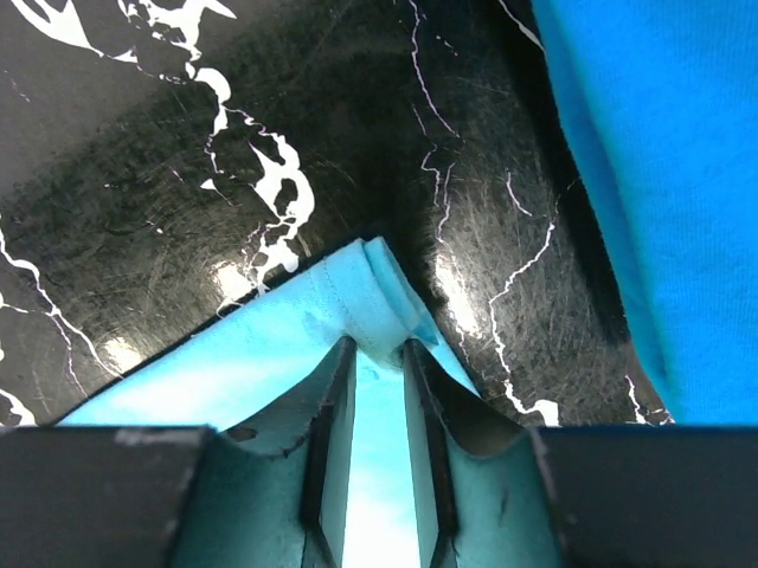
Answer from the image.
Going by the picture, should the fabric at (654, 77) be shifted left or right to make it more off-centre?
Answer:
Right.
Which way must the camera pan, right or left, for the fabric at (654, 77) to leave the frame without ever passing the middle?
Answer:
Left.
